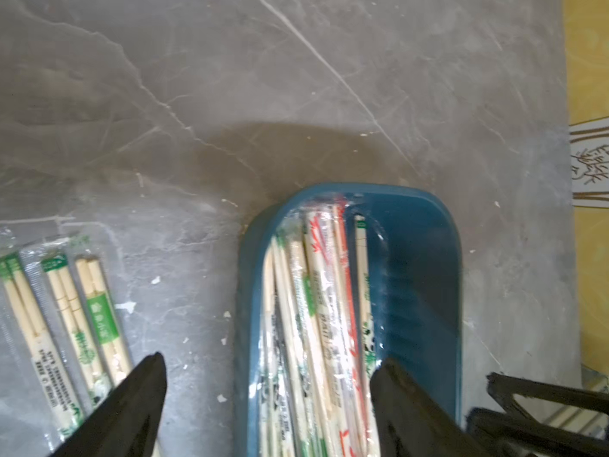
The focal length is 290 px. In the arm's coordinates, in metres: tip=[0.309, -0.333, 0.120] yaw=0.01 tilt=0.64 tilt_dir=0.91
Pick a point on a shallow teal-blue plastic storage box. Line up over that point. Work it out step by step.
Shallow teal-blue plastic storage box: at (415, 256)
Going straight down, the gripper lands at: (194, 291)
Offset right in the picture ≈ 0.172 m
Offset up in the picture ≈ 0.016 m
Picture right, in the arm's axes = (cos(yaw), sin(yaw)) = (cos(0.01), sin(0.01)) = (1.000, 0.010)
Picture up, in the arm's axes = (-sin(yaw), cos(yaw)) = (-0.010, 1.000)
Move = offset right · picture right + offset up · picture up = 0.172 · (1.000, 0.010) + 0.016 · (-0.010, 1.000) = (0.172, 0.018) m
Target = tip + move = (0.309, -0.333) + (0.172, 0.018) = (0.481, -0.315) m
Length of the move = √(0.172² + 0.018²) = 0.173 m
Already lined up (within 0.02 m)? 0.173 ≥ 0.02, so no
